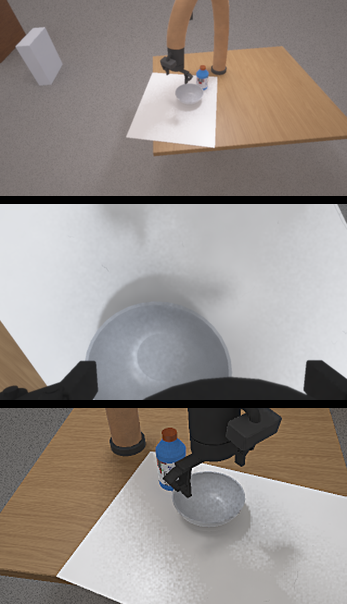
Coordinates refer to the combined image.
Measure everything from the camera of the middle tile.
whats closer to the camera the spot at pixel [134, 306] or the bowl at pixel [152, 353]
the spot at pixel [134, 306]

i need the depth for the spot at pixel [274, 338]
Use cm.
25.4 centimetres

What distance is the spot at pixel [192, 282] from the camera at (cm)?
24.8 centimetres

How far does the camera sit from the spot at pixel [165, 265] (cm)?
24.7 centimetres

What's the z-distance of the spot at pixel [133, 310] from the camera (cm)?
22.2 centimetres

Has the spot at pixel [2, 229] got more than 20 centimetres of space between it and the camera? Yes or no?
yes

